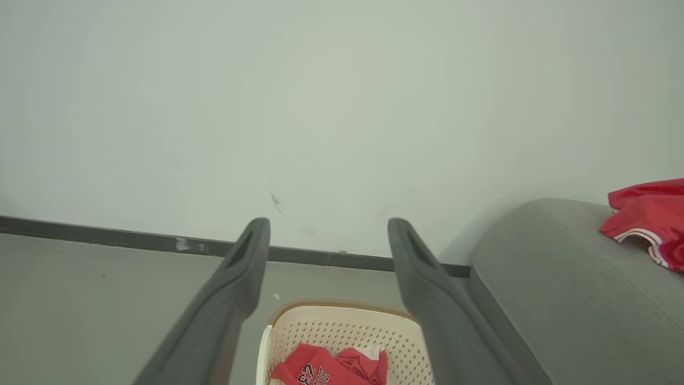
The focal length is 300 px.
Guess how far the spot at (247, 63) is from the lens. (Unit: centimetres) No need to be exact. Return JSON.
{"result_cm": 51}
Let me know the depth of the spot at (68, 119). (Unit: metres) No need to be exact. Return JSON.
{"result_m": 0.51}
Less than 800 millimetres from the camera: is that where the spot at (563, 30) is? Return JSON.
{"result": true}
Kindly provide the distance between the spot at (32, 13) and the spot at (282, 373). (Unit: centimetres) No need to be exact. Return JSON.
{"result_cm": 69}
